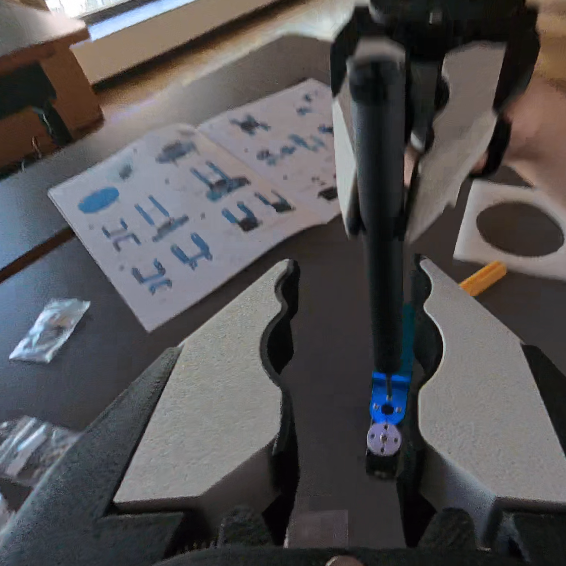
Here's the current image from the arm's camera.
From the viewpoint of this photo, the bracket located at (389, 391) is 9.7 in away.
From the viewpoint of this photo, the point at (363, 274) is 15.2 in away.
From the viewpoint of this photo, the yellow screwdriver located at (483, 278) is 13.3 in away.
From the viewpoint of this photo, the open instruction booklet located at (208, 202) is 19.0 in away.
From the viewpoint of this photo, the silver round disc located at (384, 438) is 9.1 in away.
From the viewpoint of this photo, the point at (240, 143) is 22.6 in away.
